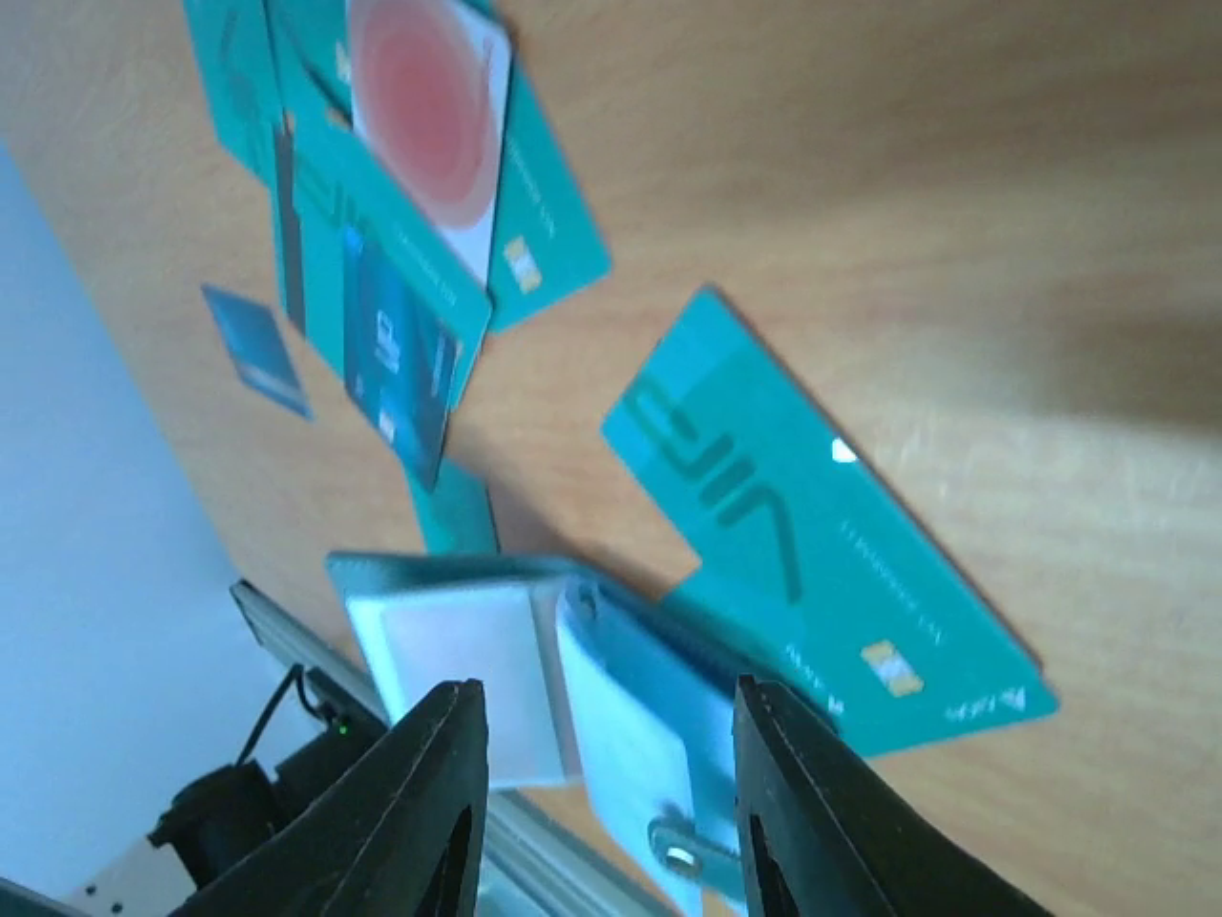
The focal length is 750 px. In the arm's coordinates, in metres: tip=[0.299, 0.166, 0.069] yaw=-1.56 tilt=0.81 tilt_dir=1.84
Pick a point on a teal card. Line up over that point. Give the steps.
Teal card: pixel (821, 577)
Going straight down, the gripper lands at: (861, 502)
Gap right in the picture ≈ -0.004 m
Gap up in the picture ≈ -0.021 m
Picture right, in the arm's axes = (cos(yaw), sin(yaw)) = (cos(-1.56), sin(-1.56)) = (0.011, -1.000)
Picture up, in the arm's axes = (-sin(yaw), cos(yaw)) = (1.000, 0.011)
Move = gap right × picture right + gap up × picture up = -0.004 × (0.011, -1.000) + (-0.021) × (1.000, 0.011) = (-0.021, 0.004) m
Target = tip + move = (0.299, 0.166) + (-0.021, 0.004) = (0.278, 0.170) m
Length of the move = √((-0.021)² + 0.004²) = 0.021 m
Lined up to begin with (within 0.02 m)? 0.021 ≥ 0.02, so no
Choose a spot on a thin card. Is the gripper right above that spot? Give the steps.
Thin card: pixel (401, 352)
Going straight down, the gripper lands at: (861, 502)
Gap right in the picture ≈ -0.149 m
Gap up in the picture ≈ -0.027 m, ignoring height (the point only appears above the landing spot because of the viewpoint)
Picture right, in the arm's axes = (cos(yaw), sin(yaw)) = (cos(-1.56), sin(-1.56)) = (0.011, -1.000)
Picture up, in the arm's axes = (-sin(yaw), cos(yaw)) = (1.000, 0.011)
Move = gap right × picture right + gap up × picture up = -0.149 × (0.011, -1.000) + (-0.027) × (1.000, 0.011) = (-0.029, 0.149) m
Target = tip + move = (0.299, 0.166) + (-0.029, 0.149) = (0.270, 0.315) m
Length of the move = √((-0.029)² + 0.149²) = 0.152 m
Lined up (within 0.02 m)? 0.152 ≥ 0.02, so no
